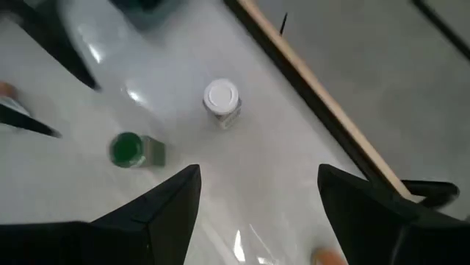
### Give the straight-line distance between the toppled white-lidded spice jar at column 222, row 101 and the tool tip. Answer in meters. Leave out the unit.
0.209

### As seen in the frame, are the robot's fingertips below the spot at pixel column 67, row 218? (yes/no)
no

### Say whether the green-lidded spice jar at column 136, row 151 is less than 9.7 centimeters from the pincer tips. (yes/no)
no

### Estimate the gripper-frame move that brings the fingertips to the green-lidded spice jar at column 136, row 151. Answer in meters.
left by 0.136, down by 0.067, forward by 0.167

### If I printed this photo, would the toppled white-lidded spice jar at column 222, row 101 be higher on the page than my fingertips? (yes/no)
yes

